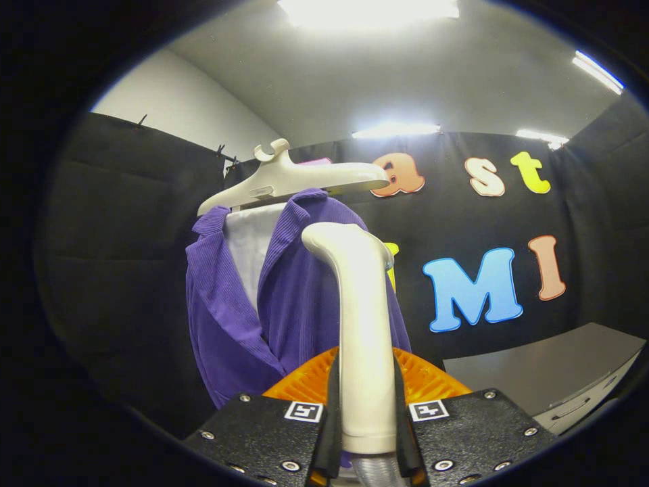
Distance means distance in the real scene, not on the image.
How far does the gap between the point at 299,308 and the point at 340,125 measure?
3.147 m

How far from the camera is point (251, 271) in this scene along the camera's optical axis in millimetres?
331

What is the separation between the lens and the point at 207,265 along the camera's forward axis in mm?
308

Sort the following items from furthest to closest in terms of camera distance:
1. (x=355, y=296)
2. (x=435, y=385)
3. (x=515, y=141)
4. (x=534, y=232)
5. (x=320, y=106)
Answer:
(x=320, y=106)
(x=515, y=141)
(x=534, y=232)
(x=355, y=296)
(x=435, y=385)

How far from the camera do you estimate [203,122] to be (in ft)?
5.305

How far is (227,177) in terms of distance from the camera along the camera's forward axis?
1.310 m

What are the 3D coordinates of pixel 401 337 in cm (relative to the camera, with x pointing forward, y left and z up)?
(26.2, -10.0, -14.6)

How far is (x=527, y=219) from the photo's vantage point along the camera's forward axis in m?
0.609

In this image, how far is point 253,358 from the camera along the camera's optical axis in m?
0.267

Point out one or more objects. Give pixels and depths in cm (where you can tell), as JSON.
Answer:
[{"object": "garment steamer", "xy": [358, 325], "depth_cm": 11.3}, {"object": "purple jacket", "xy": [230, 325], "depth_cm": 27.2}, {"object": "cream hanger", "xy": [291, 179]}]

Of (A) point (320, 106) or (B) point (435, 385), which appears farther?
(A) point (320, 106)

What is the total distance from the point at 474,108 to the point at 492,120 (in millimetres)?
369

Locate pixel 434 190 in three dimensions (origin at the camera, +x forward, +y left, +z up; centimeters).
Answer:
(79.8, -43.6, 25.5)

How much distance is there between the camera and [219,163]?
4.227 ft

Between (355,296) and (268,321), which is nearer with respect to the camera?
(355,296)

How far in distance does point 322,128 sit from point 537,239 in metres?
3.031

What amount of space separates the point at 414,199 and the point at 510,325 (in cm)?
68.3

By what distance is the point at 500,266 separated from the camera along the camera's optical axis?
61.4 centimetres
